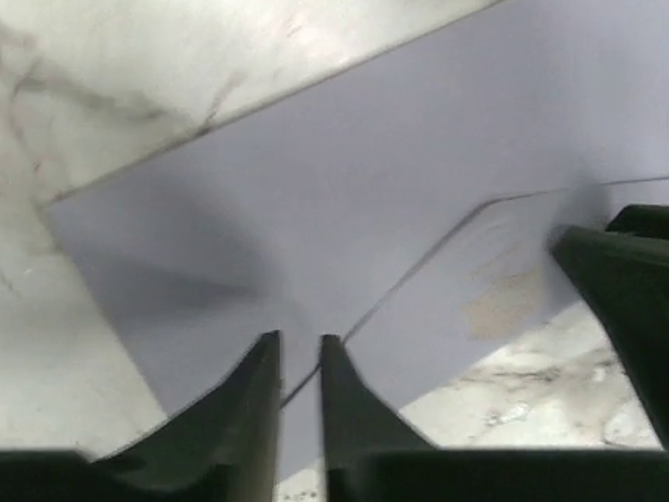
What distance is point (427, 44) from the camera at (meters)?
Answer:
It's about 0.164 meters away.
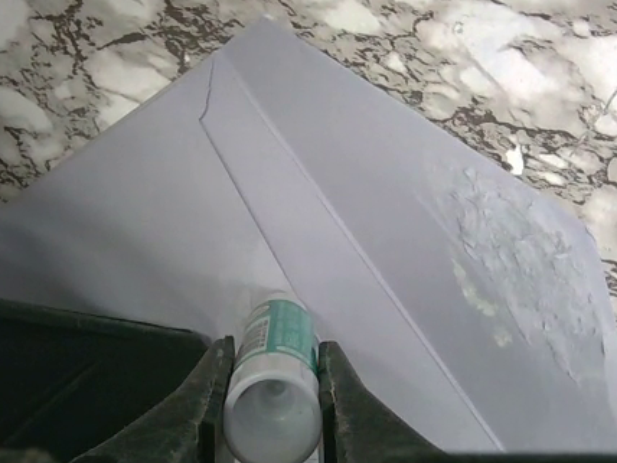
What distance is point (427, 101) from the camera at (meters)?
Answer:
It's about 0.184 meters away.
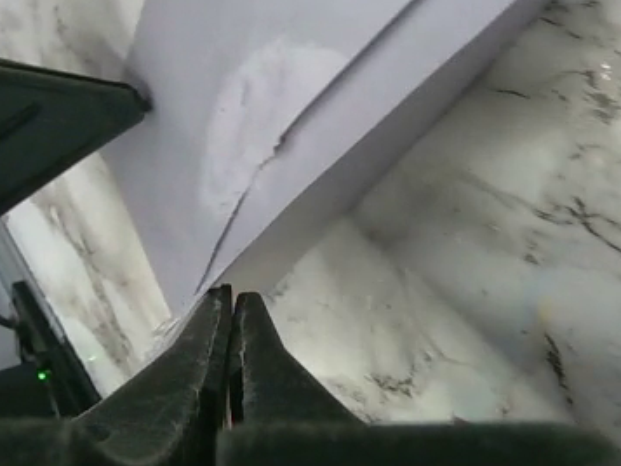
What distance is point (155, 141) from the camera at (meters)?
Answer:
It's about 0.256 meters away.
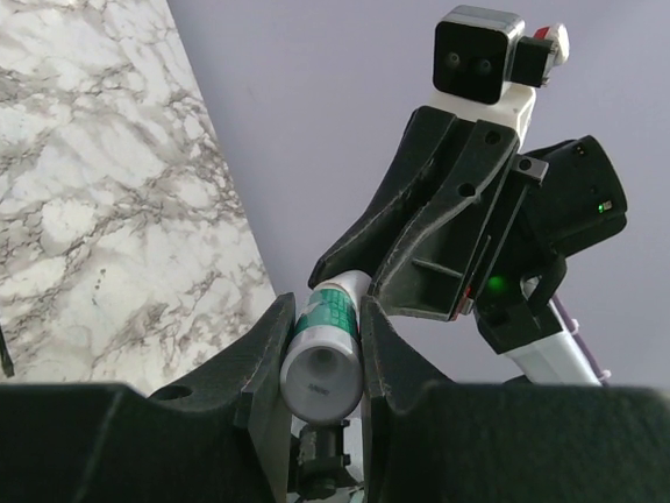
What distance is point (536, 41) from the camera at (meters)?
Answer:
It's about 0.228 meters away.
